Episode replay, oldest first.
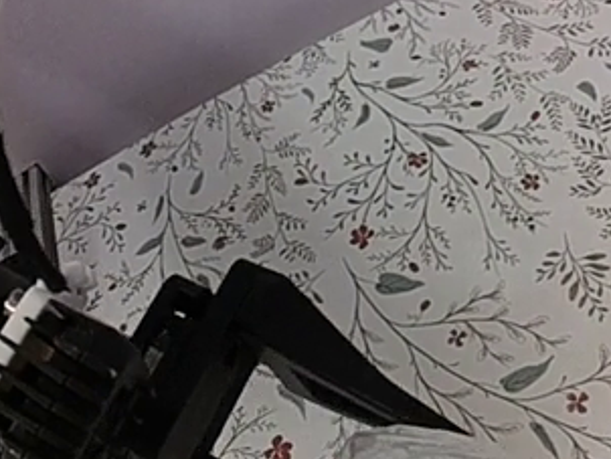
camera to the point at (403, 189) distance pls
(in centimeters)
~50.6cm

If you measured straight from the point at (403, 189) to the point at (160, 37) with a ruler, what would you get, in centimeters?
~30.2cm

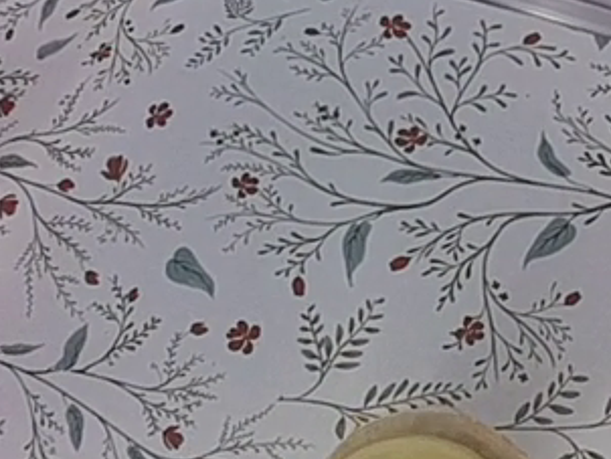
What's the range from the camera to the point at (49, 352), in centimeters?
~35.0cm

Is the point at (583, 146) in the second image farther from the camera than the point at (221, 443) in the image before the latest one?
no

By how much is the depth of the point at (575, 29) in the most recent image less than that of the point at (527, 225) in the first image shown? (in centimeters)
8.7cm

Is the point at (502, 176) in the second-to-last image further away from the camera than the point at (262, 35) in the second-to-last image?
no

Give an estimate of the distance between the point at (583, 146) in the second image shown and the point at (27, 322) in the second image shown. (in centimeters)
~31.2cm

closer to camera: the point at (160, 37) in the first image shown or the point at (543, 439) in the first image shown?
the point at (543, 439) in the first image shown

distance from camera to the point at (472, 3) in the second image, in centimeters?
~38.2cm

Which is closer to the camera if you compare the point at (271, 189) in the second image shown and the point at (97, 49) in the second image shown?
the point at (271, 189) in the second image shown

